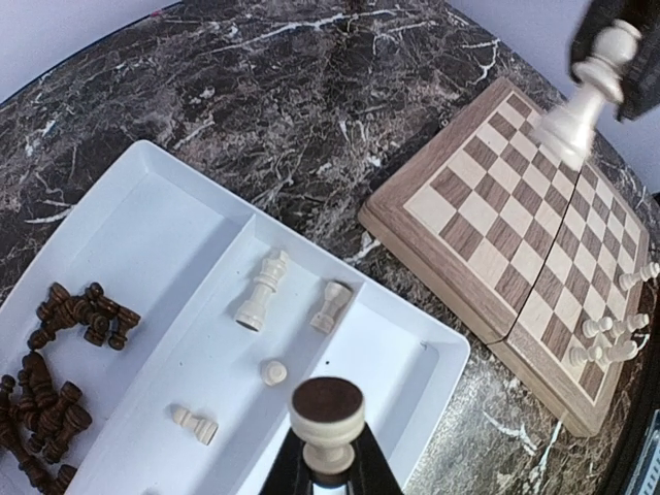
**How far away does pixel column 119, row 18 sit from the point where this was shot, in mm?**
319 mm

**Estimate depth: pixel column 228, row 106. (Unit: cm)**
28.9 cm

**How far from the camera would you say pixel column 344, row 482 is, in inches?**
2.5 in

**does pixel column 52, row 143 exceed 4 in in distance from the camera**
yes

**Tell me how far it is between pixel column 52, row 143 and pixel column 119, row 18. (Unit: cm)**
20.3 cm

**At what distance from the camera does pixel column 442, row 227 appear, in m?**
0.251 m

